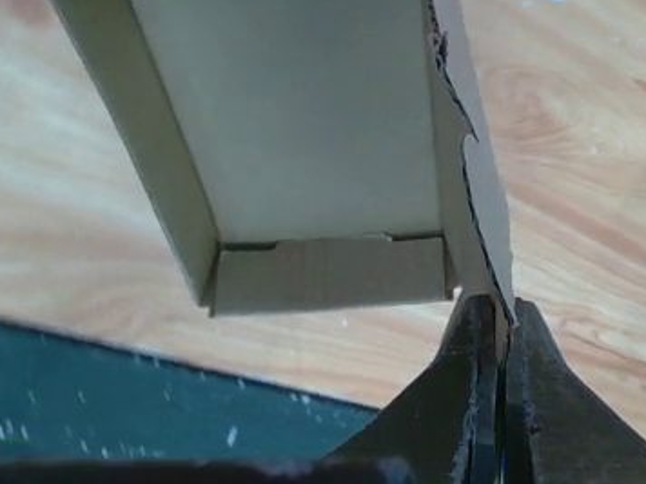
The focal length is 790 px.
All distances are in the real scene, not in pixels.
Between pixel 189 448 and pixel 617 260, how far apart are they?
0.740 feet

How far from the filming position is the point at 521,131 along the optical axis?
345 millimetres

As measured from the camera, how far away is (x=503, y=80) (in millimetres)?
332

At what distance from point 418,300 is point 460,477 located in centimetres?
19.4

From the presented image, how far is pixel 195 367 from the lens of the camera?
1.184ft

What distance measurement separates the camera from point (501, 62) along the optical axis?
0.33m

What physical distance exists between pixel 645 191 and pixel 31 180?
271 millimetres

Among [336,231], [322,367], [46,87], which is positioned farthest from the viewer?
[322,367]

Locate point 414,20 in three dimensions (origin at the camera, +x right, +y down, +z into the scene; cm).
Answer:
(2.5, -6.1, 21.5)

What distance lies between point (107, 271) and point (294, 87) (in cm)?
13.4

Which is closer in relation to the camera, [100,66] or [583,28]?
[100,66]

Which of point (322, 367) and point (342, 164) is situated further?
point (322, 367)

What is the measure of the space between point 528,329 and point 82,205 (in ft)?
0.76

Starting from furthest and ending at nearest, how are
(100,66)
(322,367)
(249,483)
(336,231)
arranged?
(322,367)
(336,231)
(100,66)
(249,483)

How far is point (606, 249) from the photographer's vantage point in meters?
0.39

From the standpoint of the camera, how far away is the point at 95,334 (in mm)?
343

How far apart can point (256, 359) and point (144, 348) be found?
47mm

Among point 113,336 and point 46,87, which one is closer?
point 46,87

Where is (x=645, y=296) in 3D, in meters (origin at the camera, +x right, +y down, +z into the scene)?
(0.175, 0.031, 0.406)

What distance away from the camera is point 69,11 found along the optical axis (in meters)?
0.20

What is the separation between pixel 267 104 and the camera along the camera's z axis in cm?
24.1

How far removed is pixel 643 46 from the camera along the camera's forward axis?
1.113 feet

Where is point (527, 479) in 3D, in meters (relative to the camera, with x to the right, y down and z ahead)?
(0.018, 0.021, 0.068)
